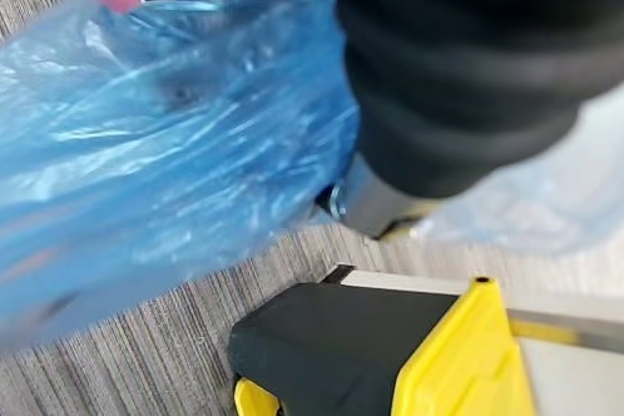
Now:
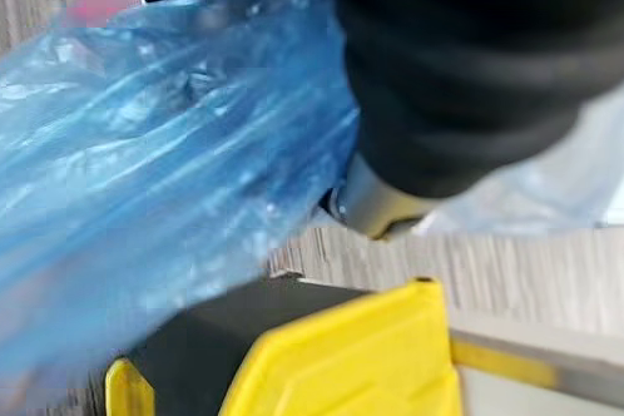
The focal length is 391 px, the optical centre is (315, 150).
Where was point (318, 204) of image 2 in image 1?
on the gripper
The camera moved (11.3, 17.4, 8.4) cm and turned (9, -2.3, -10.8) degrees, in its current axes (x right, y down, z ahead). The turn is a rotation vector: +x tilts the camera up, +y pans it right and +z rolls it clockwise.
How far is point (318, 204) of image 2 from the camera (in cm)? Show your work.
Same point in image 1: it moves with the camera, so can't triangulate
Depth ≈ 11.0 cm
